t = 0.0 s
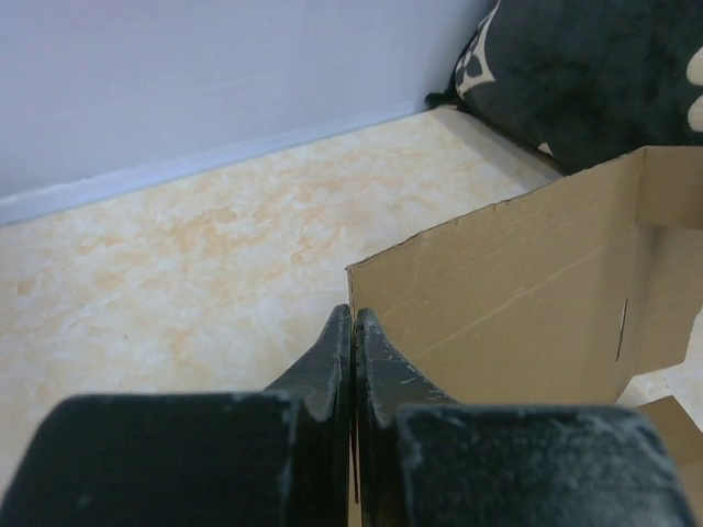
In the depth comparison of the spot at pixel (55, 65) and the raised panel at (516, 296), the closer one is the raised panel at (516, 296).
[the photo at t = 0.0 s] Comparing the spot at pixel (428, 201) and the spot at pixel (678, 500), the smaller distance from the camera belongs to the spot at pixel (678, 500).
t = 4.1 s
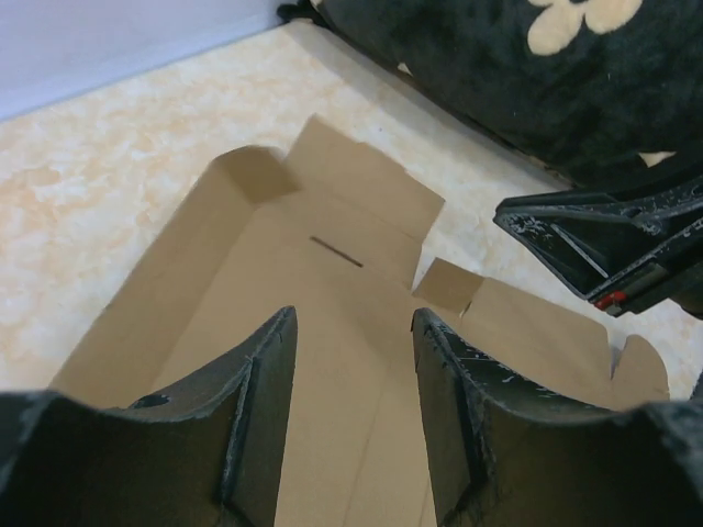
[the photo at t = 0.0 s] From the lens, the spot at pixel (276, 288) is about forty-four centimetres away.
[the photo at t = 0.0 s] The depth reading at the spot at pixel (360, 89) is sixty-two centimetres.
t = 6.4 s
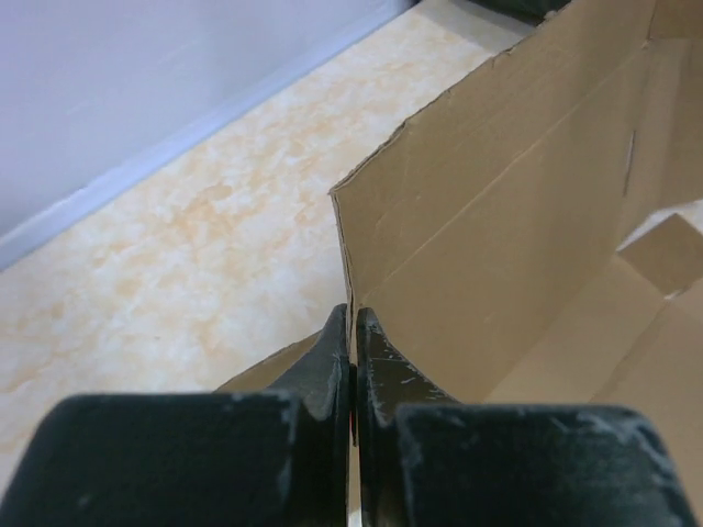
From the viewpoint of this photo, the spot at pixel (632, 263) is thirty-eight centimetres away.
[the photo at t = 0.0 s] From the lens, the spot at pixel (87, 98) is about forty-three centimetres away.
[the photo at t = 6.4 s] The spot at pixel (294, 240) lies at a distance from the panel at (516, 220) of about twenty-five centimetres.
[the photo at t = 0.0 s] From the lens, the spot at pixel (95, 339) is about thirty-eight centimetres away.
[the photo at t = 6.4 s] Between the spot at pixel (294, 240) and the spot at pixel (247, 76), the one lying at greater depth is the spot at pixel (247, 76).
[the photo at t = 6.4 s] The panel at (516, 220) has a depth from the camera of twenty-four centimetres.
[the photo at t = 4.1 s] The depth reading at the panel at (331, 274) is forty-three centimetres.
